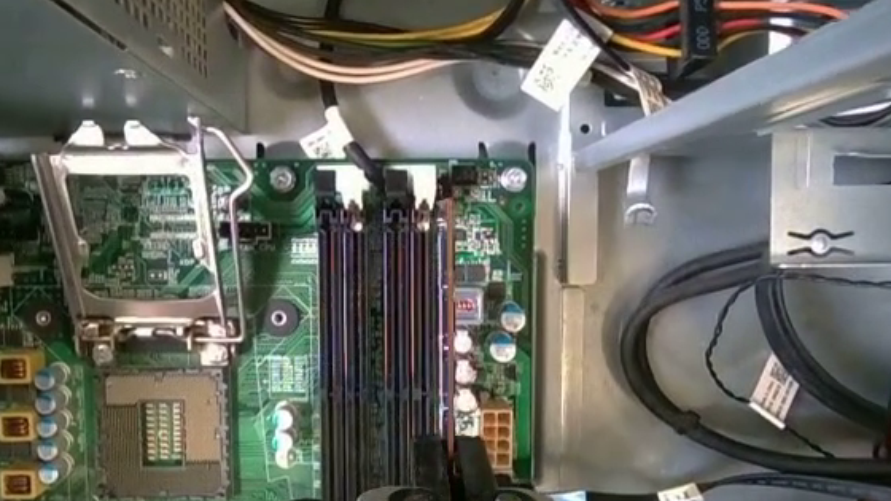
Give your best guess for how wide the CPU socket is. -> The real-world width of the CPU socket is close to 0.041 m.
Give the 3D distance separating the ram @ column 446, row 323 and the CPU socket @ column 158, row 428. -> A string stretched from the ram to the CPU socket would measure 0.098 m.
